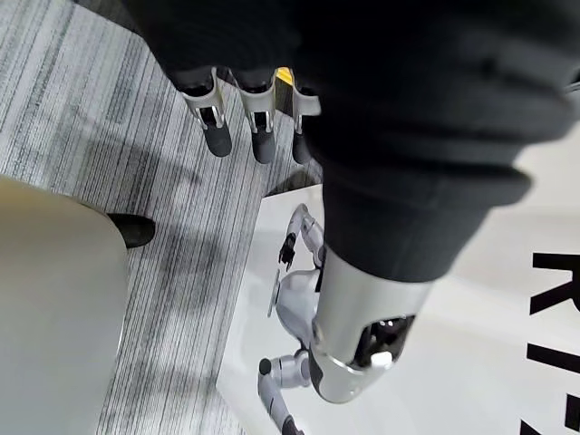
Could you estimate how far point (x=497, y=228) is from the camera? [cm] approximately 23.4 centimeters
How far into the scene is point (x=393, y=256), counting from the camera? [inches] approximately 2.6 inches
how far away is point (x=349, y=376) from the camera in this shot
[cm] approximately 10.8 centimeters
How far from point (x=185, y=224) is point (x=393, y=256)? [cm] approximately 56.2 centimeters
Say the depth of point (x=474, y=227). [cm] approximately 6.1 centimeters
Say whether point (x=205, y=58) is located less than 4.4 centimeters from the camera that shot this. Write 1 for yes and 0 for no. 0
